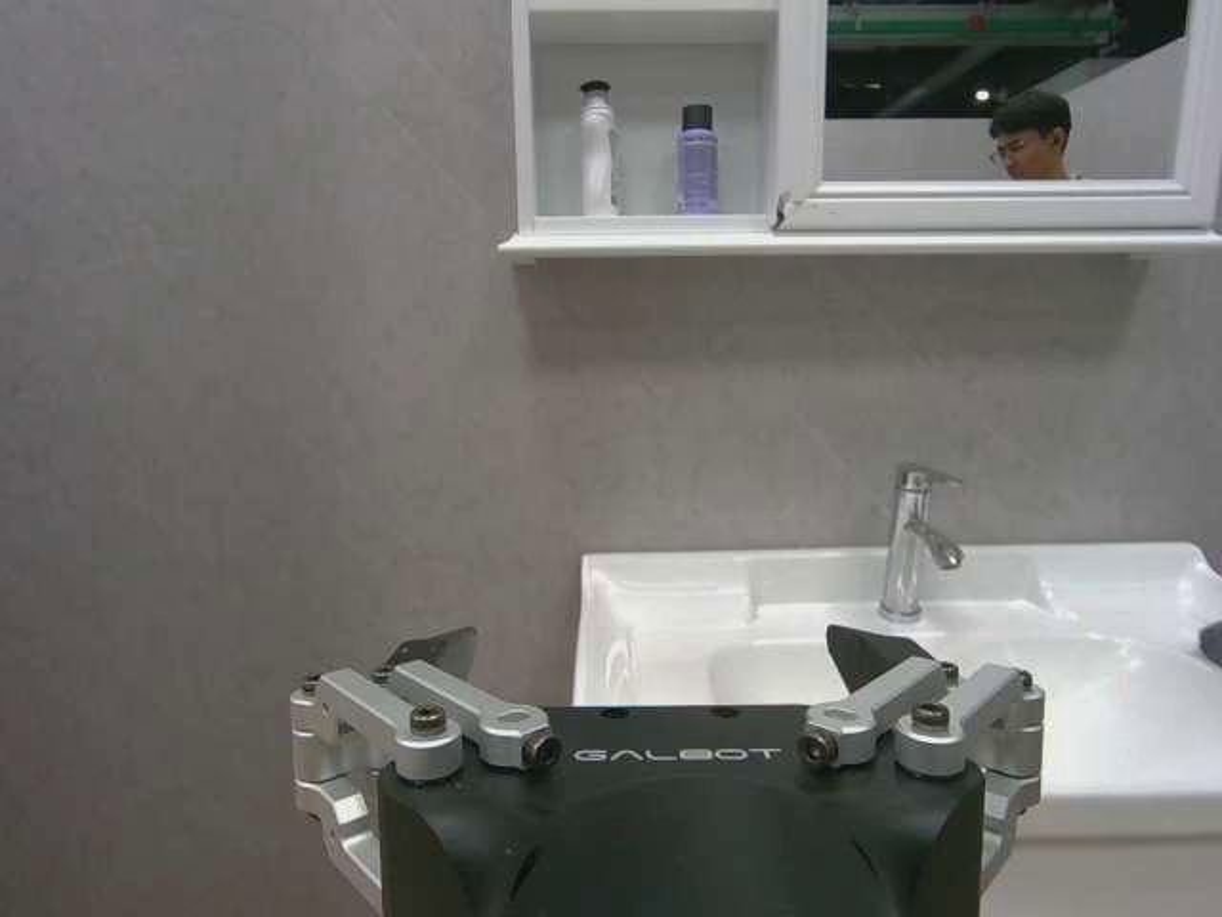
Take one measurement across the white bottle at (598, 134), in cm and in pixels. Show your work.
Real size ≈ 14.9 cm
Edge pixels: (597, 81), (601, 214)
Apparent size = √((601 − 597)² + (214 − 81)²) = 133 px
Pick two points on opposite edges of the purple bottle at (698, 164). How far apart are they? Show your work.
Real size ≈ 11.6 cm
Edge pixels: (698, 106), (698, 213)
Apparent size = 213 − 106 = 107 px
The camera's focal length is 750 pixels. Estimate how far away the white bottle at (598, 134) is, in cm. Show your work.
Depth = focal length × real size / apparent size = 750 × 14.9 / 133 = 84.0 cm
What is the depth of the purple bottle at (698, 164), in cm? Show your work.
Depth = focal length × real size / apparent size = 750 × 11.6 / 107 = 81.3 cm
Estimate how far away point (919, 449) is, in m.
0.970
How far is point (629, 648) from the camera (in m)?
0.865
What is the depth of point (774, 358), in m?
0.944
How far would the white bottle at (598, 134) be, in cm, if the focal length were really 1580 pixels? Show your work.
Depth = focal length × real size / apparent size = 1580 × 14.9 / 133 = 177.0 cm
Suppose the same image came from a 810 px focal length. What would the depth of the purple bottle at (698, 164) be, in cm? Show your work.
Depth = focal length × real size / apparent size = 810 × 11.6 / 107 = 87.8 cm
